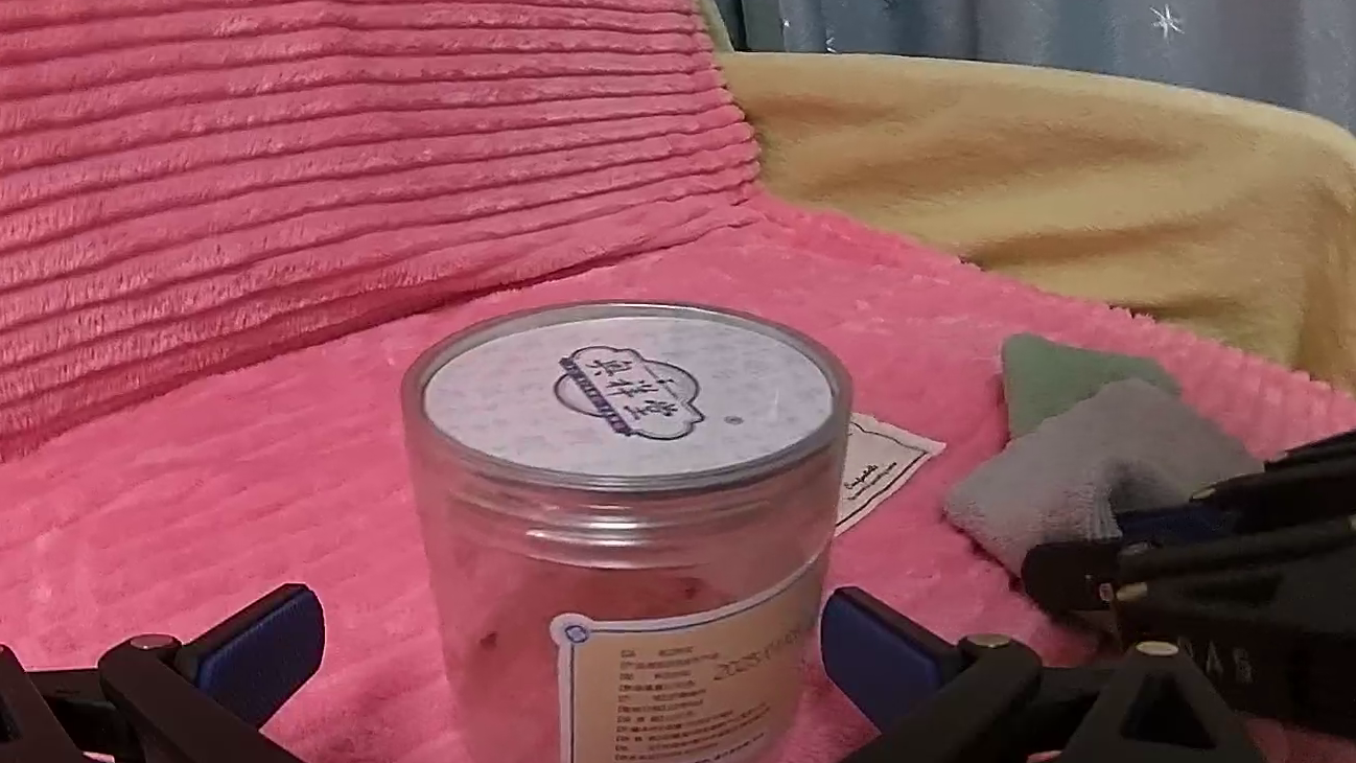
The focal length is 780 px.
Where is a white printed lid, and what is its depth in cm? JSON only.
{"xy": [594, 392], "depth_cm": 13.3}
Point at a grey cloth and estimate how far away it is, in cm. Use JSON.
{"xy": [1128, 448], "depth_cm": 17.3}
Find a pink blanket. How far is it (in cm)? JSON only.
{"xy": [136, 75], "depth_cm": 29.5}
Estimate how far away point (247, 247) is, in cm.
33.8
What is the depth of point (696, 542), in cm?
10.8
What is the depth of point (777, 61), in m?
0.554
